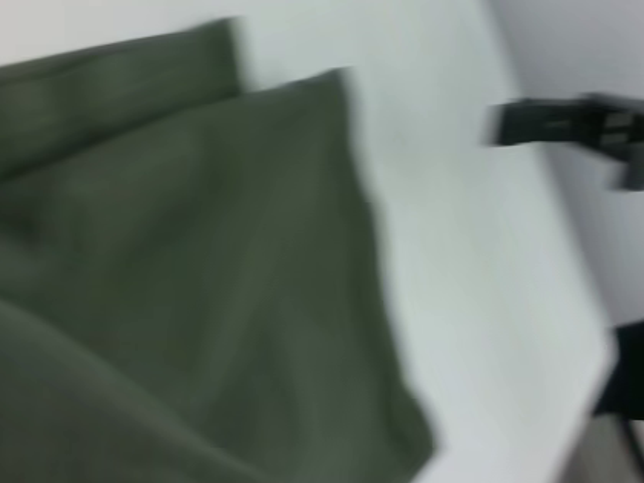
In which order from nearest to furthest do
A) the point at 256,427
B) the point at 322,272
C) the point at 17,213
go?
1. the point at 17,213
2. the point at 256,427
3. the point at 322,272

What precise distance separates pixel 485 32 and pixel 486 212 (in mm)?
200

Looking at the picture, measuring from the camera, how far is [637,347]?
66.45 inches

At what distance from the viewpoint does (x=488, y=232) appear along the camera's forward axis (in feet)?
2.281

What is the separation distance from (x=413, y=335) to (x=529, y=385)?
6.18 inches

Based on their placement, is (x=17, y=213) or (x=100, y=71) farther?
(x=100, y=71)

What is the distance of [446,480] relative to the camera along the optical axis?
535mm

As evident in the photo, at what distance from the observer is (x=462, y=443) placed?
0.562 meters

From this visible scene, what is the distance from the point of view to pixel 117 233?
0.329m

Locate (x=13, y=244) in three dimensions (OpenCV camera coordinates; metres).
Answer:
(-0.099, 0.001, 0.296)

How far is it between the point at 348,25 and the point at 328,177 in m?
0.160

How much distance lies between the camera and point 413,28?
694 mm

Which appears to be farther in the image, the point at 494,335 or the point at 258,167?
the point at 494,335

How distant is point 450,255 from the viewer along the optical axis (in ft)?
2.067

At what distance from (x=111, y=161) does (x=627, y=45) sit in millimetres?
591

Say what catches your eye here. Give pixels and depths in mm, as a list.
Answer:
- layered shirt [180, 290]: 354 mm

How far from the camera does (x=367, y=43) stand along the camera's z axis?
24.46 inches

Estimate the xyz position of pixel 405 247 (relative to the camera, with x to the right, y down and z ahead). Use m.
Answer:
(0.052, 0.004, 0.580)
